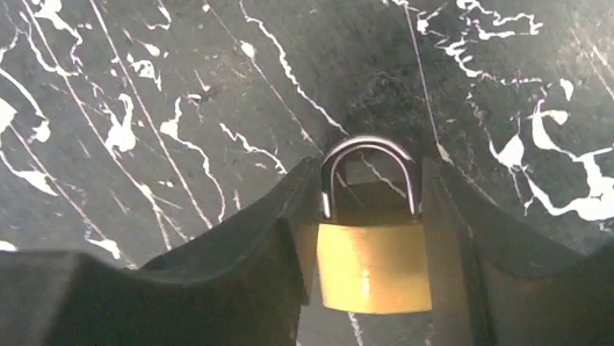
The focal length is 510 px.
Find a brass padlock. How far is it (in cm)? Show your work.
Location: (373, 244)
Opposite edges: (360, 136), (377, 314)
Apparent size = √((377 − 360)² + (314 − 136)²) = 179 px
Physical size ≈ 5.4 cm
Distance from the camera = focal length × physical size / apparent size = 510 × 5.4 / 179 = 15.4 cm
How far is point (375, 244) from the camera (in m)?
0.148
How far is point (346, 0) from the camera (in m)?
0.139
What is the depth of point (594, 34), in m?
0.132
